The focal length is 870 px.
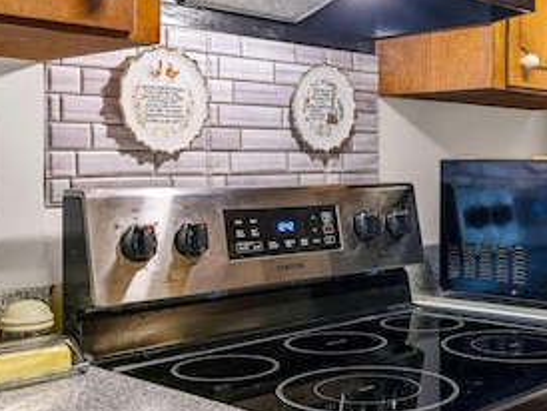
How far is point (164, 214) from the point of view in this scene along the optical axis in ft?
4.73

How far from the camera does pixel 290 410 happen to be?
1116 mm

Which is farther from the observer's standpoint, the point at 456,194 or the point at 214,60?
the point at 456,194

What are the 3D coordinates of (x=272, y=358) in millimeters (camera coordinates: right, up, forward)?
(1, -246, 1430)

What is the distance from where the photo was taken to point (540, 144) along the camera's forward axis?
8.20ft

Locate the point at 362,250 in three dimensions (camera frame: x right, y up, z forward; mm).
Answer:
(180, -89, 1740)

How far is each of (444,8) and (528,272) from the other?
61 cm

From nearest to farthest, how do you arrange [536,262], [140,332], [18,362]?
1. [18,362]
2. [140,332]
3. [536,262]

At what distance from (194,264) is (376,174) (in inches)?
26.9

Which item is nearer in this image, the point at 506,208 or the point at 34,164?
the point at 34,164

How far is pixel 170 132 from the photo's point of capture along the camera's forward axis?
1602 millimetres

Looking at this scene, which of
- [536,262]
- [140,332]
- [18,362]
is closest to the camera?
[18,362]

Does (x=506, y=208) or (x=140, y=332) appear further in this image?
(x=506, y=208)

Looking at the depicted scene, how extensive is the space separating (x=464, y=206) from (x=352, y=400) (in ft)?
2.96

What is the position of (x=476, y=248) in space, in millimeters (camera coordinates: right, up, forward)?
(461, -98, 1947)

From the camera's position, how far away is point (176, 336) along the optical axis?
4.86ft

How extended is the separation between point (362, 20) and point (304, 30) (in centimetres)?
13

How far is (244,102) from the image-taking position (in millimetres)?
1730

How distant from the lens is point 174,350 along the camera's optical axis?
4.81 ft

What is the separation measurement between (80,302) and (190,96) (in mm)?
455

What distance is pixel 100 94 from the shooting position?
4.98ft

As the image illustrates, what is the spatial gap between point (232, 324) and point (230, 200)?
220mm

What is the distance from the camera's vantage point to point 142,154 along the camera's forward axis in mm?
1575
